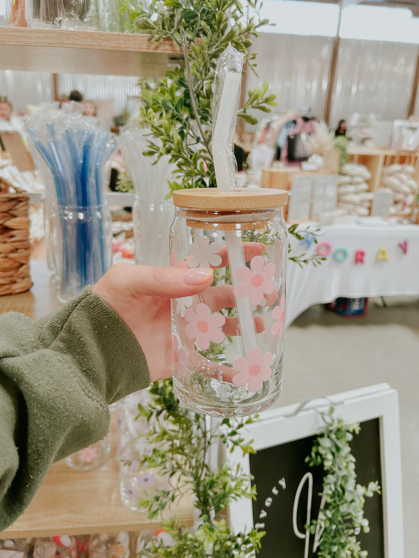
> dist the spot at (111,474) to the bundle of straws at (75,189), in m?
0.320 m.
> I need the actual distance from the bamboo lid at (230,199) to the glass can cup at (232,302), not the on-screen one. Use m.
0.100 m.
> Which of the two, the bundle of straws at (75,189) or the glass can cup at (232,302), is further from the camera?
The bundle of straws.
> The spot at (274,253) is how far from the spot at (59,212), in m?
0.264 m.
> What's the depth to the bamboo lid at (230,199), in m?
0.381 m.
